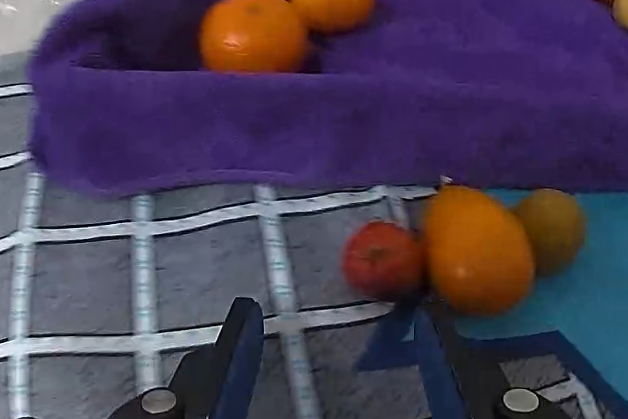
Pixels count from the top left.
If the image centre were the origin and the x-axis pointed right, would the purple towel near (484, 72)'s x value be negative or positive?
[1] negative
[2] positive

2

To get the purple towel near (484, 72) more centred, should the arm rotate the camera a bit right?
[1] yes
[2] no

1

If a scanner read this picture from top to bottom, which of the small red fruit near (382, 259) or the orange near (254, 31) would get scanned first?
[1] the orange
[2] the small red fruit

1

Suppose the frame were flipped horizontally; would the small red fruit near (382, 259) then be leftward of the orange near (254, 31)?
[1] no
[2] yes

2

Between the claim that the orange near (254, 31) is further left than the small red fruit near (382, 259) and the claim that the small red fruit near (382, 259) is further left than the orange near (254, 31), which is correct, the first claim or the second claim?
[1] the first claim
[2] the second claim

1

